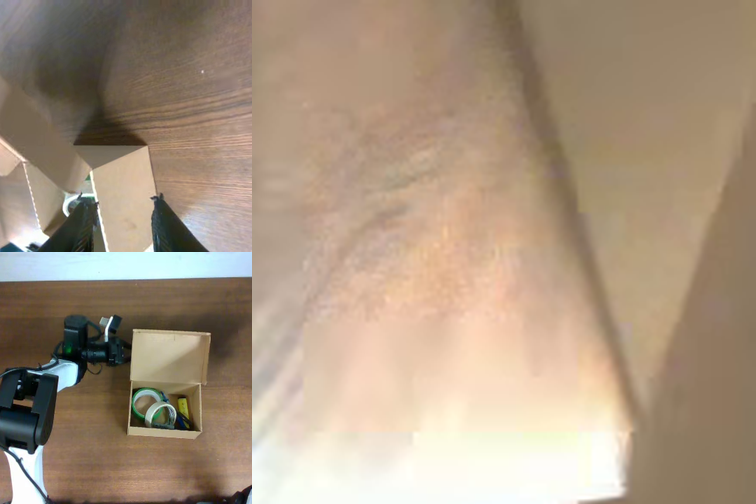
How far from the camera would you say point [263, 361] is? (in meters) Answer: 0.318
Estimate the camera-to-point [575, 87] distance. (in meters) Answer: 0.853
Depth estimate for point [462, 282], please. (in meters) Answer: 0.516
